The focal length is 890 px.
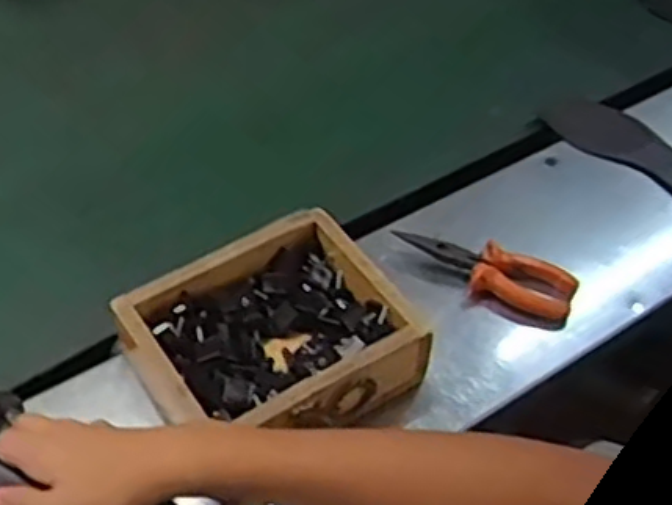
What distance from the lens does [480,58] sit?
1102 millimetres

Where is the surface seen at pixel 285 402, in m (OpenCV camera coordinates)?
(-0.033, 0.098, 0.584)

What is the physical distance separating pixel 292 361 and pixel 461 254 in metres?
0.176

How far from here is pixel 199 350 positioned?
0.640 m

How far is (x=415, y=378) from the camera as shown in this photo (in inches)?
25.65

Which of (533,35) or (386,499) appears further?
(533,35)

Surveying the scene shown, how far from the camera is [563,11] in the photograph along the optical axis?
1.079 m

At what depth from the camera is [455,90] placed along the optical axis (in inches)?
44.84

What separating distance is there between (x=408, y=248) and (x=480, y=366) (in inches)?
4.84

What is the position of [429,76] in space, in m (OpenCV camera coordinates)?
(0.121, -0.226, 1.139)

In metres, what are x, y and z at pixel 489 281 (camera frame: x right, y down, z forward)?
(0.124, 0.023, 0.717)

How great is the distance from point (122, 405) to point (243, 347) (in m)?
0.096

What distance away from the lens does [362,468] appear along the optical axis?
49.8 cm

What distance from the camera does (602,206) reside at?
84.6 centimetres

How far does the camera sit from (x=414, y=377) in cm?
64.3

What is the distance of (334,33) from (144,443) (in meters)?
0.739

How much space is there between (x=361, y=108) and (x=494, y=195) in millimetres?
396

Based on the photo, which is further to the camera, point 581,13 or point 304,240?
point 581,13

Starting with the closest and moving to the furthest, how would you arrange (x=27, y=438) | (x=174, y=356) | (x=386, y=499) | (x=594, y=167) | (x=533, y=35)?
(x=386, y=499), (x=27, y=438), (x=174, y=356), (x=594, y=167), (x=533, y=35)

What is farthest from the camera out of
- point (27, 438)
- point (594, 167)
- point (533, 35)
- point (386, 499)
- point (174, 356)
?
point (533, 35)

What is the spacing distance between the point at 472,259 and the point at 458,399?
129 millimetres

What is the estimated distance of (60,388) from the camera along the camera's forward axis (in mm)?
646

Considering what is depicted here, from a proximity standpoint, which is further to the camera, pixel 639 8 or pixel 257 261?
pixel 639 8
